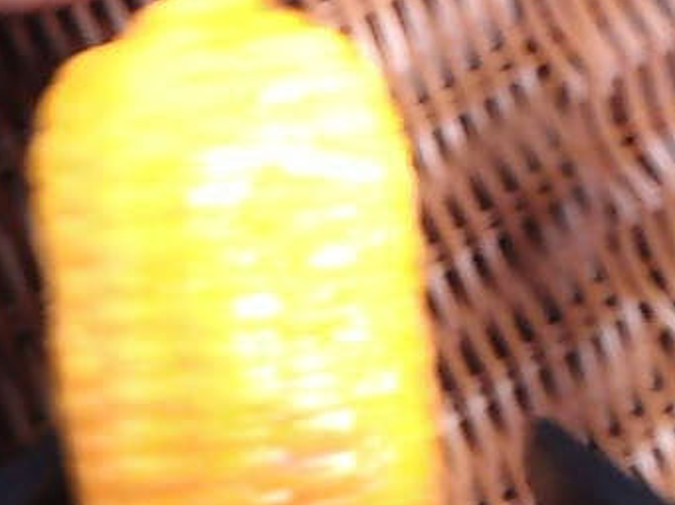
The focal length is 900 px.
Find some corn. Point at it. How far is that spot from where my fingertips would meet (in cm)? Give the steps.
Where the fingertips would meet: pixel (315, 447), depth ≈ 12.3 cm
Corn: pixel (220, 171), depth ≈ 9.5 cm
Forward = object depth - fingertip depth = 9.5 - 12.3 = -2.8 cm
Right of the fingertips ≈ -1.0 cm
Down from the fingertips ≈ -3.6 cm
Total distance = √(forward² + right² + down²) = √((-2.8)² + (-1.0)² + (-3.6)²) = 4.7 cm
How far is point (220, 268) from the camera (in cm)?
9.4
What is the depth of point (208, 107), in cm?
9.7
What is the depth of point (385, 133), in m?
0.10
